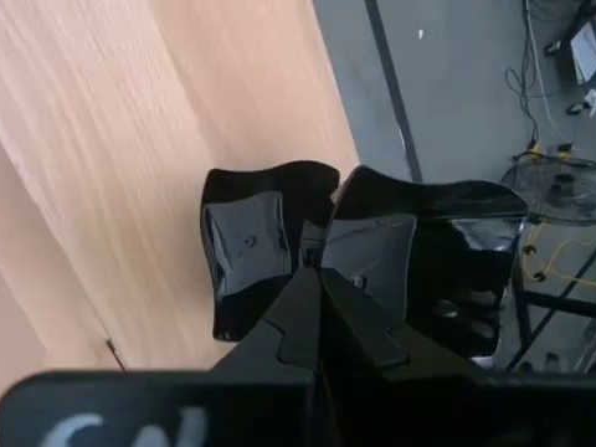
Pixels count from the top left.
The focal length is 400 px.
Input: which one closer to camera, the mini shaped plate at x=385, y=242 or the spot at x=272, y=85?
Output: The mini shaped plate at x=385, y=242
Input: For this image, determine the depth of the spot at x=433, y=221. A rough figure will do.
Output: Roughly 12 centimetres
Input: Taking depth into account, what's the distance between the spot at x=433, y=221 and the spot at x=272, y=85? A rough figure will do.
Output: Roughly 16 centimetres
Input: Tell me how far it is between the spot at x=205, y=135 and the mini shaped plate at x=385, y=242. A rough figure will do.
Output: Roughly 14 centimetres
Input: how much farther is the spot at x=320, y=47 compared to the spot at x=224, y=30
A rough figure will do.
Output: Roughly 4 centimetres
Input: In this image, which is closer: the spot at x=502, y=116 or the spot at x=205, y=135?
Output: The spot at x=205, y=135
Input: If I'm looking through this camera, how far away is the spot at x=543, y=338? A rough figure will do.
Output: Roughly 318 centimetres
